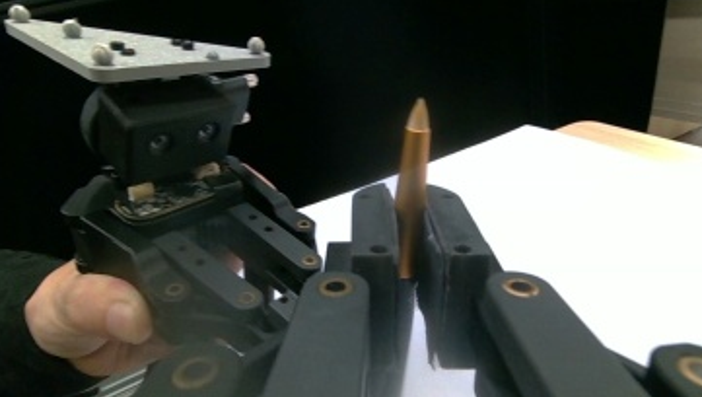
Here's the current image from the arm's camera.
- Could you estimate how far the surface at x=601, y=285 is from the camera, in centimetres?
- 29.7 centimetres
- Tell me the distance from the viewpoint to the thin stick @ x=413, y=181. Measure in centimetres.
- 9.3 centimetres
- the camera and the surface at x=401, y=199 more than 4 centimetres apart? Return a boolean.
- true
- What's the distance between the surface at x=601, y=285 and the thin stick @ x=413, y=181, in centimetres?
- 27.1 centimetres
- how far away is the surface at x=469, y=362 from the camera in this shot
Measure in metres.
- 0.082 metres
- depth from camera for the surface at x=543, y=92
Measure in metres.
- 1.344 metres
